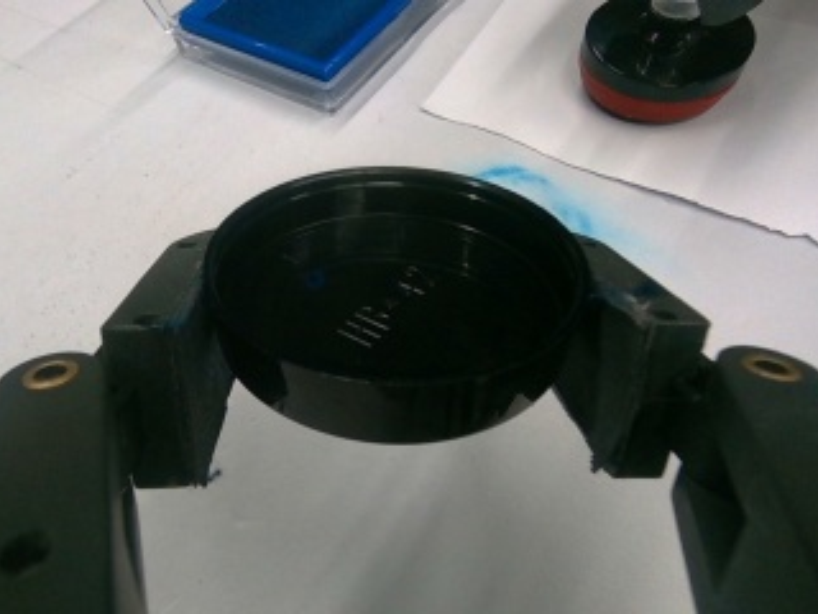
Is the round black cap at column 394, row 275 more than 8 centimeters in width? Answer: no
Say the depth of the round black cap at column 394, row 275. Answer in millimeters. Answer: 98 millimeters
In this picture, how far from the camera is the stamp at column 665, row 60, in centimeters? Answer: 17.8 centimeters
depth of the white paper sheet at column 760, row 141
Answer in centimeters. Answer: 18.4 centimeters
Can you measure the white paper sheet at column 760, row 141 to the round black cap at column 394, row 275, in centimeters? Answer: 16.3 centimeters
